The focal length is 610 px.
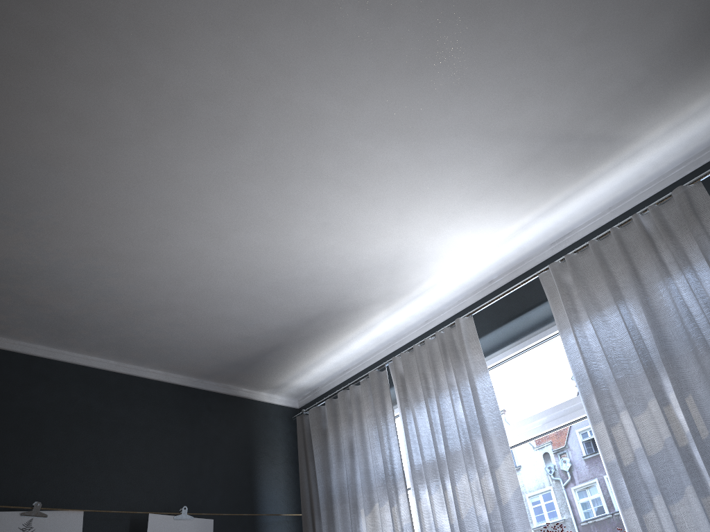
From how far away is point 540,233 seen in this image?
10.5 feet

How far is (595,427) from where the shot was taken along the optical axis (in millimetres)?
2656

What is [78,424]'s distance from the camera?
11.4 ft

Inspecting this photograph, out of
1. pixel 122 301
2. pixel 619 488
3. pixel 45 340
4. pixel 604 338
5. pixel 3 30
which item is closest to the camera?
pixel 3 30

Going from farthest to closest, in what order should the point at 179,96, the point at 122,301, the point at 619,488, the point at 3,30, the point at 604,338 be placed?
the point at 122,301 → the point at 604,338 → the point at 619,488 → the point at 179,96 → the point at 3,30

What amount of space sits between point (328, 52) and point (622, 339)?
5.70ft

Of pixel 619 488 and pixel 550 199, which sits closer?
pixel 619 488

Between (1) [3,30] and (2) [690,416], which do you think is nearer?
(1) [3,30]

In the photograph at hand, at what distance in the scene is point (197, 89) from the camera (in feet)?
7.24

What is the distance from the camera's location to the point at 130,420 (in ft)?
12.1

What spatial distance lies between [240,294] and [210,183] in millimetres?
880

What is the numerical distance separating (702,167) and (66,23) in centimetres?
267

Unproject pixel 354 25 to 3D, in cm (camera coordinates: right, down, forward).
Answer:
(0, -84, 207)

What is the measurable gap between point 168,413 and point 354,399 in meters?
1.18

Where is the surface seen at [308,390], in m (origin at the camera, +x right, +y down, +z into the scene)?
(-0.34, 0.84, 4.50)

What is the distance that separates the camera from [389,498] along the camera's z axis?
134 inches

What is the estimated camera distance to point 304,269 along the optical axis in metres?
3.22

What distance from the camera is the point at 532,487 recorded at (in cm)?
323

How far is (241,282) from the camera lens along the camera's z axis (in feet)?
10.7

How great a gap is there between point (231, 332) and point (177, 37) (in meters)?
1.99

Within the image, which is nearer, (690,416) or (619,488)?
(690,416)

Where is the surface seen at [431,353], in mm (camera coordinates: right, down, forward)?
(434, 441, 3484)

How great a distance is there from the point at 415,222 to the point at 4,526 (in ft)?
8.00
